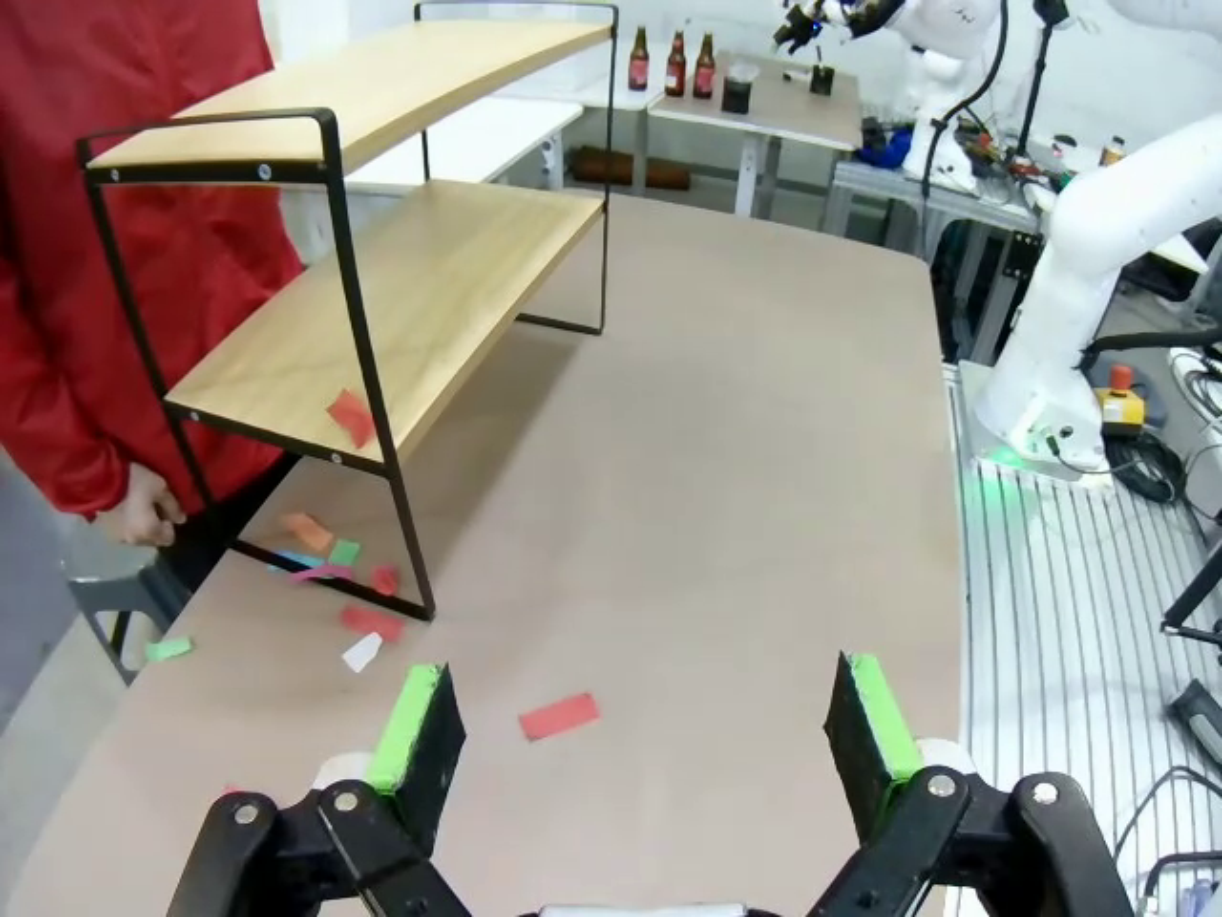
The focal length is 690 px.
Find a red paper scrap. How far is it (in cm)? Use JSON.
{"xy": [562, 715], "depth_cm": 44.3}
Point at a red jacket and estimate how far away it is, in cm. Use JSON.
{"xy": [136, 249], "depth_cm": 51.1}
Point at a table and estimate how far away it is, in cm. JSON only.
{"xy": [724, 574], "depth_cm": 53.7}
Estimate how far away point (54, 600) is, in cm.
134.7
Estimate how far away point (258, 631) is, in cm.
47.1
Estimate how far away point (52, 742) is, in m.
1.130
